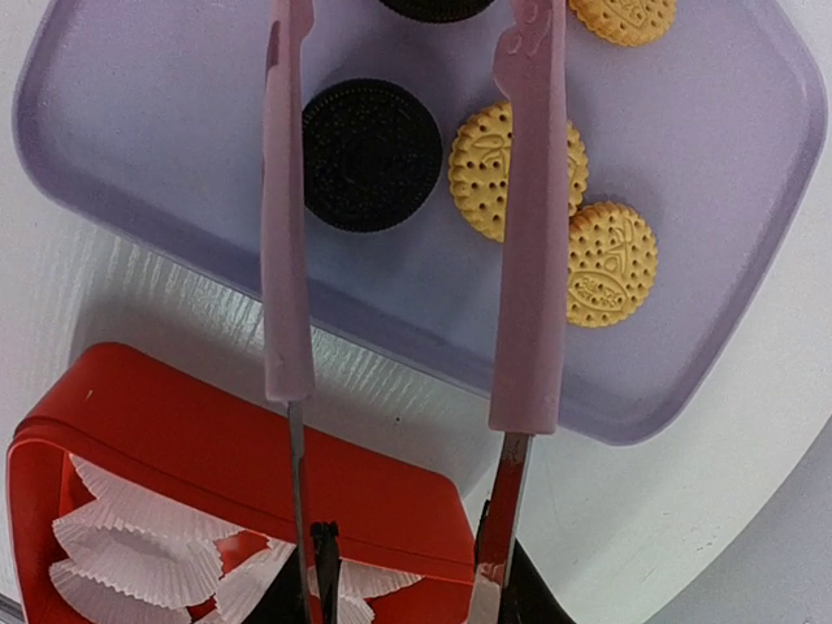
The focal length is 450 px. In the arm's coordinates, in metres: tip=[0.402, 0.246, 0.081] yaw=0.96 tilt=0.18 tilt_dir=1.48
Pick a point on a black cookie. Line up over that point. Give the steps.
Black cookie: at (371, 137)
Where the gripper would land: (368, 374)
Offset right in the picture ≈ 0.003 m
Offset up in the picture ≈ 0.086 m
Picture right, in the arm's axes = (cos(yaw), sin(yaw)) = (cos(0.96), sin(0.96)) = (0.574, 0.819)
Picture up, in the arm's axes = (-sin(yaw), cos(yaw)) = (-0.819, 0.574)
Move = offset right × picture right + offset up × picture up = 0.003 × (0.574, 0.819) + 0.086 × (-0.819, 0.574) = (-0.069, 0.052) m
Target = tip + move = (0.402, 0.246) + (-0.069, 0.052) = (0.333, 0.298) m
Distance to move = √((-0.069)² + 0.052²) = 0.086 m
Lined up before moving (within 0.02 m)? 0.086 ≥ 0.02, so no
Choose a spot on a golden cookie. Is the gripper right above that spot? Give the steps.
Golden cookie: at (614, 254)
Where the gripper would land: (368, 374)
Offset right in the picture ≈ 0.089 m
Offset up in the picture ≈ 0.048 m
Picture right, in the arm's axes = (cos(yaw), sin(yaw)) = (cos(0.96), sin(0.96)) = (0.574, 0.819)
Picture up, in the arm's axes = (-sin(yaw), cos(yaw)) = (-0.819, 0.574)
Move = offset right × picture right + offset up × picture up = 0.089 × (0.574, 0.819) + 0.048 × (-0.819, 0.574) = (0.012, 0.100) m
Target = tip + move = (0.402, 0.246) + (0.012, 0.100) = (0.414, 0.346) m
Distance to move = √(0.012² + 0.100²) = 0.101 m
Lined up (within 0.02 m)? 0.101 ≥ 0.02, so no
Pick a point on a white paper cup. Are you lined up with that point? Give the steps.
White paper cup: at (96, 601)
Where the gripper would land: (368, 374)
Offset right in the picture ≈ -0.173 m
Offset up in the picture ≈ -0.136 m
Picture right, in the arm's axes = (cos(yaw), sin(yaw)) = (cos(0.96), sin(0.96)) = (0.574, 0.819)
Picture up, in the arm's axes = (-sin(yaw), cos(yaw)) = (-0.819, 0.574)
Move = offset right × picture right + offset up × picture up = -0.173 × (0.574, 0.819) + (-0.136) × (-0.819, 0.574) = (0.012, -0.220) m
Target = tip + move = (0.402, 0.246) + (0.012, -0.220) = (0.414, 0.026) m
Distance to move = √(0.012² + (-0.220)²) = 0.220 m
Lined up (within 0.02 m)? 0.220 ≥ 0.02, so no
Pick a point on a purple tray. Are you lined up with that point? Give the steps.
Purple tray: at (700, 122)
Where the gripper would land: (368, 374)
Offset right in the picture ≈ 0.138 m
Offset up in the picture ≈ 0.101 m
Picture right, in the arm's axes = (cos(yaw), sin(yaw)) = (cos(0.96), sin(0.96)) = (0.574, 0.819)
Picture up, in the arm's axes = (-sin(yaw), cos(yaw)) = (-0.819, 0.574)
Move = offset right × picture right + offset up × picture up = 0.138 × (0.574, 0.819) + 0.101 × (-0.819, 0.574) = (-0.004, 0.171) m
Target = tip + move = (0.402, 0.246) + (-0.004, 0.171) = (0.398, 0.417) m
Distance to move = √((-0.004)² + 0.171²) = 0.171 m
Lined up (within 0.02 m)? 0.171 ≥ 0.02, so no
